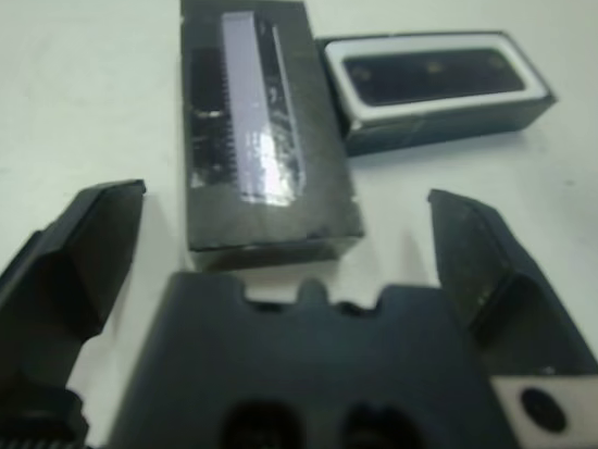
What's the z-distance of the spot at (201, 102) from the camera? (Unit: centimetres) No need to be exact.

It's about 11 centimetres away.

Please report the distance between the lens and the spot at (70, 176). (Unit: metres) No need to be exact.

It's 0.11 metres away.

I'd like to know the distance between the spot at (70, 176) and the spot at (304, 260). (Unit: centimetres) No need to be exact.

~9 centimetres

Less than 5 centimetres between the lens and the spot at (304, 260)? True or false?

False

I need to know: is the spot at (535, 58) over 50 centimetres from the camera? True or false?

False

